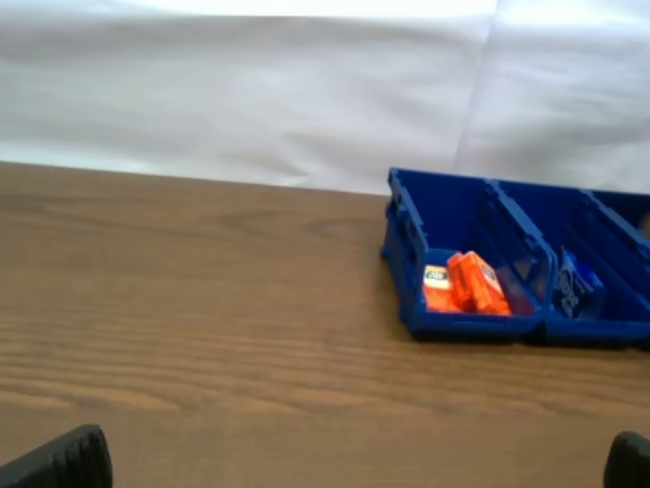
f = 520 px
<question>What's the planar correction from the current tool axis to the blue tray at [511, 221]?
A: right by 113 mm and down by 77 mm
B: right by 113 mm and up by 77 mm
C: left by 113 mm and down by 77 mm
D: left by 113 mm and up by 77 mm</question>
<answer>A</answer>
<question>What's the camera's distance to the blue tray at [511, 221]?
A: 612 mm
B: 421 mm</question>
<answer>B</answer>
